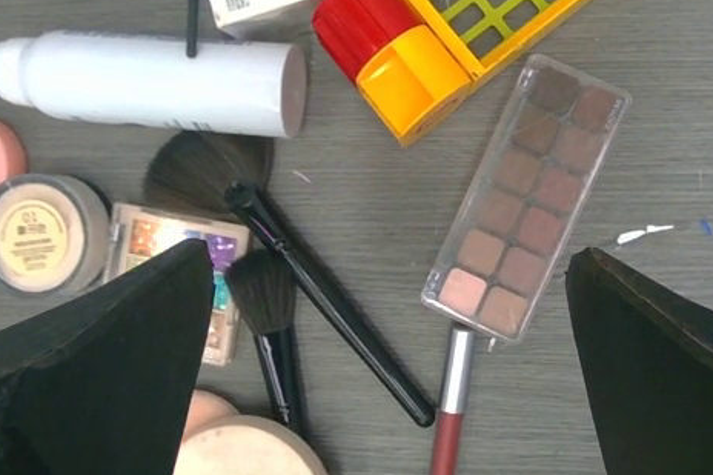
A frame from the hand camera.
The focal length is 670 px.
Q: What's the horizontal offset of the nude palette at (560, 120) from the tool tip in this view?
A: Around 7.8 centimeters to the right.
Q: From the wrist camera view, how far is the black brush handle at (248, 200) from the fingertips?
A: roughly 19.1 centimeters
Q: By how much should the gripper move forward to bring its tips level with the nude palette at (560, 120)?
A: 14.0 centimeters more.
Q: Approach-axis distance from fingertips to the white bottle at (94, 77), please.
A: That'd be 15.0 centimeters.
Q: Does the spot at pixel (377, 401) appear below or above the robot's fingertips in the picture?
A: In the picture, the spot at pixel (377, 401) is below the robot's fingertips.
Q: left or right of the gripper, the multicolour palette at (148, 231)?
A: Confirmed: left.
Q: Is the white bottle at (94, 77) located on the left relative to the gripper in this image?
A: yes
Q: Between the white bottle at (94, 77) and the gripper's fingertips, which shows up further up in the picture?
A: The white bottle at (94, 77) is further up in the picture.
